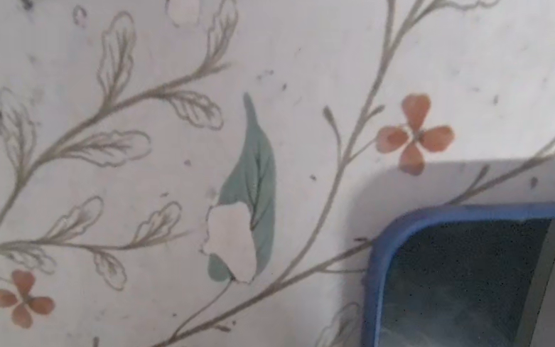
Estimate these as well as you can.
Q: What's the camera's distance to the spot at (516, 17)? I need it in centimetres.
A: ~9.7 centimetres
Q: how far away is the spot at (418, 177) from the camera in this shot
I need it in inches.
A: ~3.9 inches
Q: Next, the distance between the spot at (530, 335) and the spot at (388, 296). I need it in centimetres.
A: ~3.4 centimetres
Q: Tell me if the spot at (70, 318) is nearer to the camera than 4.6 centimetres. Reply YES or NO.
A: NO
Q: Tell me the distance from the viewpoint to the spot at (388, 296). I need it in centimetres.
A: ~9.7 centimetres
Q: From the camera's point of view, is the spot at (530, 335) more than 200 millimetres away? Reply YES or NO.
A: NO
